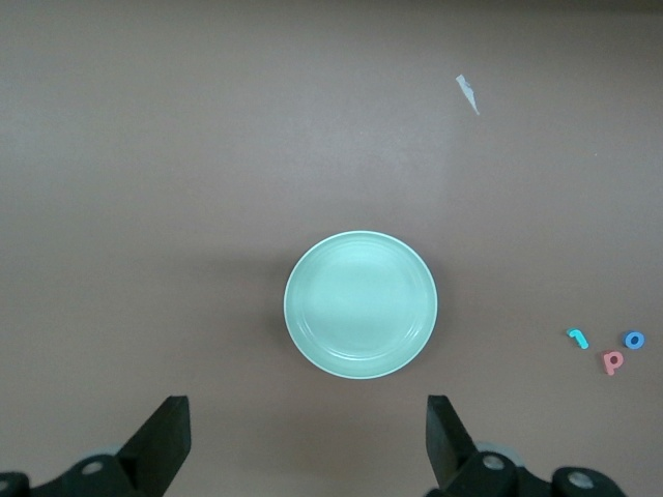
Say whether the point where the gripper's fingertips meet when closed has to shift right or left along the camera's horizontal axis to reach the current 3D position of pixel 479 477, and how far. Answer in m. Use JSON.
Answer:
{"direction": "right", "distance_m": 0.046}

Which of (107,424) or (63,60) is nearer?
(63,60)

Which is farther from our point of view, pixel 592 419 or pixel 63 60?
pixel 592 419

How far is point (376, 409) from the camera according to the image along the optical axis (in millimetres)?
563

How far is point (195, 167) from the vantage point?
1.698ft

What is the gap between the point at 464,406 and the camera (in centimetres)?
56.2

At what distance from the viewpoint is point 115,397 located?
564 millimetres

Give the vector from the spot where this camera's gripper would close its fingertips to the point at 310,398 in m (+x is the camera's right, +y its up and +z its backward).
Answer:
(-0.024, -0.141, -0.397)

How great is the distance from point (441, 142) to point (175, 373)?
0.476m

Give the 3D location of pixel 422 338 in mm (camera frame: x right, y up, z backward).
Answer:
(114, -111, -526)

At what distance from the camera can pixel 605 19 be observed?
488 millimetres

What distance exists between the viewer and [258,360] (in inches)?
21.83

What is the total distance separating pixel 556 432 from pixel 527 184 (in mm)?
354

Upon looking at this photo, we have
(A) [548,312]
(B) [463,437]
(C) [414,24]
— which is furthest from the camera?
(A) [548,312]

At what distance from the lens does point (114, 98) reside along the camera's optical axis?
19.93 inches

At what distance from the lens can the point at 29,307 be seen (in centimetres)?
54.7

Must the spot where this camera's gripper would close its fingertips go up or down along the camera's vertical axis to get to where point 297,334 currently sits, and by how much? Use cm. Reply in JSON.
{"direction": "down", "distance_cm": 4.5}

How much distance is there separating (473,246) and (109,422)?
567mm

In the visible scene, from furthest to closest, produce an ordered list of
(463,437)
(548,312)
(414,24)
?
(548,312)
(414,24)
(463,437)

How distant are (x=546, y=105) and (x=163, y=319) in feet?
1.888

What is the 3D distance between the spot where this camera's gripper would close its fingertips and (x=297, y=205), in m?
0.382

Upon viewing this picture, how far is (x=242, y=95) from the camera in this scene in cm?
50.4

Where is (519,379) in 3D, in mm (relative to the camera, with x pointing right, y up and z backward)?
(257, -176, -555)

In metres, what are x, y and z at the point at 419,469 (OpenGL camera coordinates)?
(0.122, -0.313, -0.576)

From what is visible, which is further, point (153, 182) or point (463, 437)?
point (153, 182)

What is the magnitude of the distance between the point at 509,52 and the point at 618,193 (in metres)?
0.231

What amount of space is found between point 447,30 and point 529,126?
0.159 m
